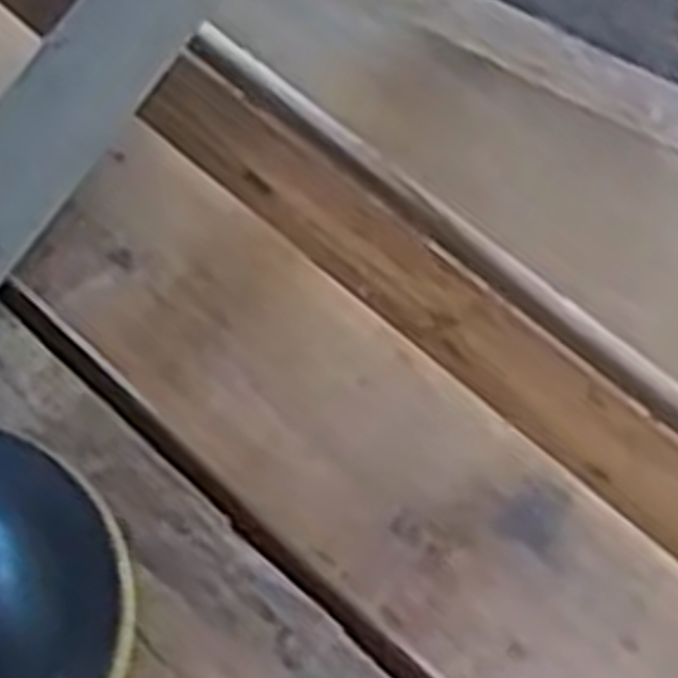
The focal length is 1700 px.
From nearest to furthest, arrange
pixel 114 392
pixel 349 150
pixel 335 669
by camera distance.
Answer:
pixel 335 669 < pixel 114 392 < pixel 349 150

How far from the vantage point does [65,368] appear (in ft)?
1.294

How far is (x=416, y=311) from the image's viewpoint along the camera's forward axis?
0.416 meters

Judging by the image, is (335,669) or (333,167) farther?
(333,167)

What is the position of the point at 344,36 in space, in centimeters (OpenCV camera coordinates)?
(0.2, -7.8, 43.5)

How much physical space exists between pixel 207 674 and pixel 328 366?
75mm

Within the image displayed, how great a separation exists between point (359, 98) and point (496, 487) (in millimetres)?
113

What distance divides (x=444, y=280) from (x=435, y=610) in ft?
0.296

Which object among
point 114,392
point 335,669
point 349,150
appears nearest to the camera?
point 335,669

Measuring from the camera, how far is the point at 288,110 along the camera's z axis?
0.434 metres

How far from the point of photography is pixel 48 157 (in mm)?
394

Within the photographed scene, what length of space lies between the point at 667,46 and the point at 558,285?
0.063 meters

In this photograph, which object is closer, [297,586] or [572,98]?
[297,586]

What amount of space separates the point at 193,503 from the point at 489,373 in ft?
0.262

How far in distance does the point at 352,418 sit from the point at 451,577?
0.140ft

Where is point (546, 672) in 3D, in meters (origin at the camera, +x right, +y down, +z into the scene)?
(0.042, 0.067, 0.355)

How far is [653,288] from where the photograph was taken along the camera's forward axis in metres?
0.402

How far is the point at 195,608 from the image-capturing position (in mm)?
362

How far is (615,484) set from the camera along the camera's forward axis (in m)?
0.394

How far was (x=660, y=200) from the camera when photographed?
0.413 metres

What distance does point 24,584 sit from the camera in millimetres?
346

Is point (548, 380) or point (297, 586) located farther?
point (548, 380)

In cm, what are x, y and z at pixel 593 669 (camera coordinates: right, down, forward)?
(5.1, 6.6, 35.5)
